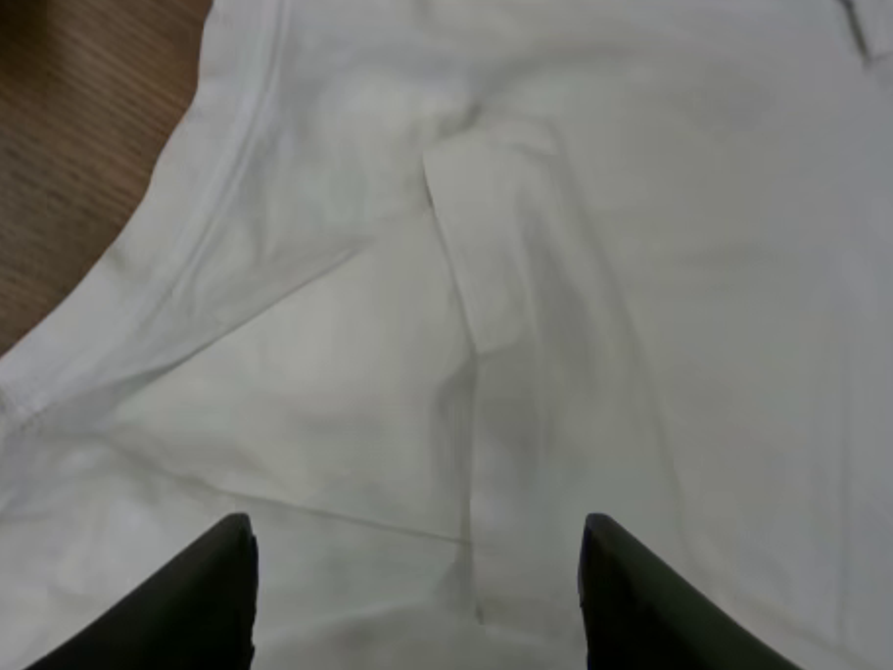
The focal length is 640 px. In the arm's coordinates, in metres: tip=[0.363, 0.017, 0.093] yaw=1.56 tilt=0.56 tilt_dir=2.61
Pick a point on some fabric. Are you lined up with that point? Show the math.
Fabric: pixel (568, 257)
Going straight down, the gripper lands at: (317, 437)
Offset right in the picture: about 0.086 m
Offset up in the picture: about 0.059 m
Picture right, in the arm's axes = (cos(yaw), sin(yaw)) = (cos(1.56), sin(1.56)) = (0.011, 1.000)
Picture up, in the arm's axes = (-sin(yaw), cos(yaw)) = (-1.000, 0.011)
Move = offset right * picture right + offset up * picture up = 0.086 * (0.011, 1.000) + 0.059 * (-1.000, 0.011) = (-0.058, 0.087) m
Target = tip + move = (0.363, 0.017) + (-0.058, 0.087) = (0.305, 0.104) m
Length of the move = sqrt((-0.058)^2 + 0.087^2) = 0.105 m
Lined up (within 0.02 m)? 0.105 >= 0.02, so no
